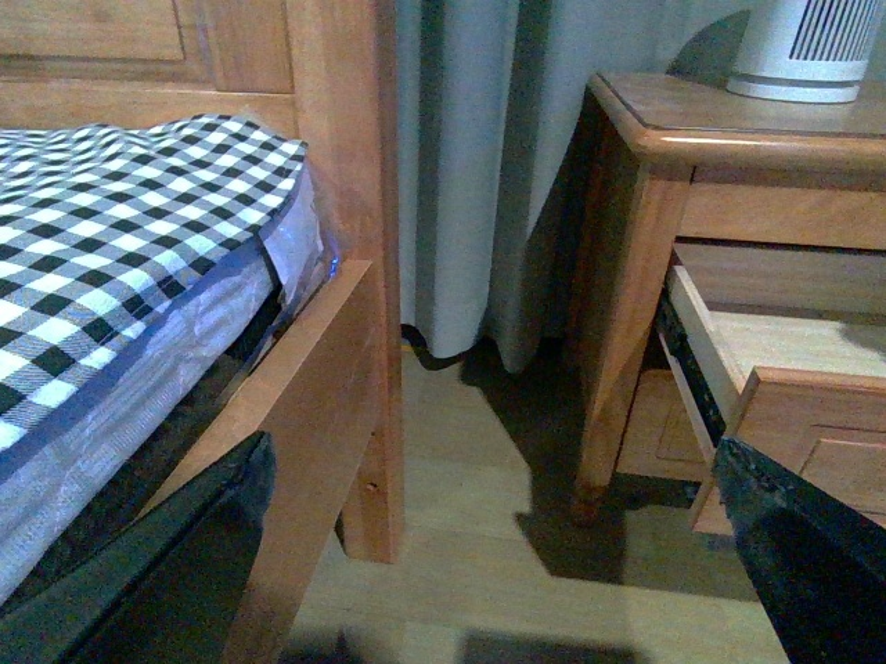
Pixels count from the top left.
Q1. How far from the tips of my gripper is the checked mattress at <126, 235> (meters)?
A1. 0.213 m

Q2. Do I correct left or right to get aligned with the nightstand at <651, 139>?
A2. right

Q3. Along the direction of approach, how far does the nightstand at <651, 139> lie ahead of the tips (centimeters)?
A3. 36.6 cm

